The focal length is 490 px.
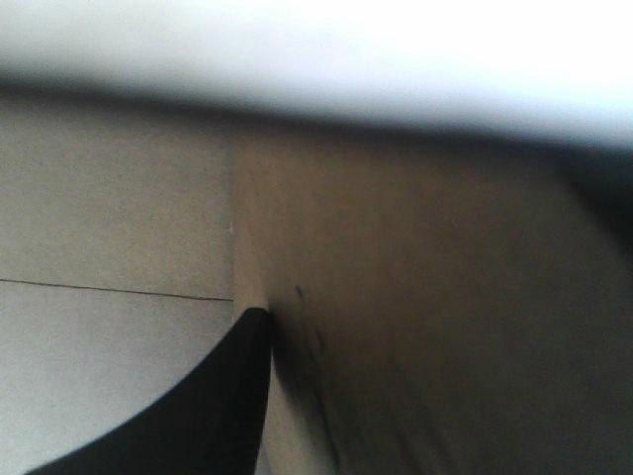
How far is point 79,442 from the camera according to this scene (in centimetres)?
24.8

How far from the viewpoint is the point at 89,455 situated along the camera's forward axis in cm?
6.1

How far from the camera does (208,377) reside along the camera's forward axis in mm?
85

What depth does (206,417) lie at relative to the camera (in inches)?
2.86

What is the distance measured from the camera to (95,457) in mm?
61

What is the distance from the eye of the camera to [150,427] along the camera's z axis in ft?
0.228

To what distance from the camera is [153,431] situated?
0.068 m

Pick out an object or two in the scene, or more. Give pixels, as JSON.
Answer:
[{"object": "board", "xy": [415, 296]}]

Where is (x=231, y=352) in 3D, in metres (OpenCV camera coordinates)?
(-0.016, 0.027, 0.094)

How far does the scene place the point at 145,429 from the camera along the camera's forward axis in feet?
0.226
